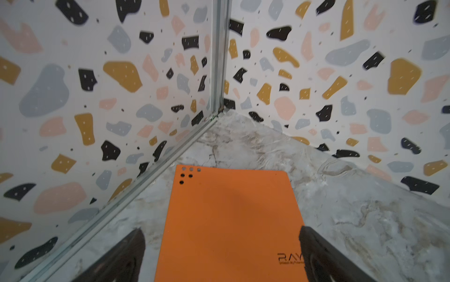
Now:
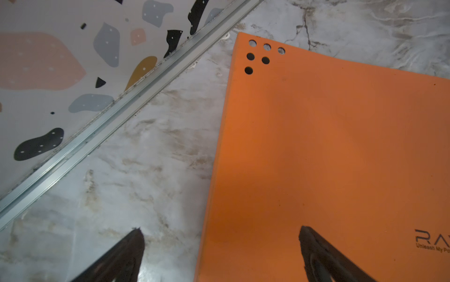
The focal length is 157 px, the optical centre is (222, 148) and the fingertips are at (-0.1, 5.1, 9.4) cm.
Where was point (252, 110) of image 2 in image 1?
[183, 202]
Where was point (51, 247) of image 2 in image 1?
out of view
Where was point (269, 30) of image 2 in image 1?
[195, 158]
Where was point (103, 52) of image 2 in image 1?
[100, 183]
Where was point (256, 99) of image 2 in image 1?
[185, 197]
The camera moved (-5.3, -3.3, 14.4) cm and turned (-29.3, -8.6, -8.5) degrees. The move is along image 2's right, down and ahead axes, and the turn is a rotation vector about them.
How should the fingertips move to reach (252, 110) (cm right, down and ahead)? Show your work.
In image 1: (183, 202)
Lens distortion: small
With the camera's turn undone = (183, 202) rotated by (29.3, 8.6, 8.5) degrees = (207, 115)
Parallax in x = 207 - 252 = -45 px
Pixels from centre = 207 - 222 = -15 px
Depth = (focal length * move right - pixels from centre * move ahead) / parallax = (157 * (-5.3) - (-15) * 14.4) / (-45) = (-832.1 - (-216)) / (-45) = -616.1 / (-45) = 13.7 cm
Right of the camera ~ 2.7 cm
Down from the camera ~ -3.1 cm
From the fingertips = (right, down, depth) - fingertips = (2.7, -3.1, 13.7) - (-0.1, 5.1, 9.4) = (2.8, -8.2, 4.3) cm
Between the fingers? no
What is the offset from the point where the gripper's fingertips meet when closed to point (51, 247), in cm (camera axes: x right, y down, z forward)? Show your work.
In image 1: out of view, so can't triangulate
Estimated depth ~ 13.2 cm
Right of the camera ~ -14.5 cm
Down from the camera ~ 7.8 cm
From the fingertips = (right, down, depth) - fingertips = (-14.5, 7.8, 13.2) - (-0.1, 5.1, 9.4) = (-14.4, 2.7, 3.8) cm
Between the fingers? no
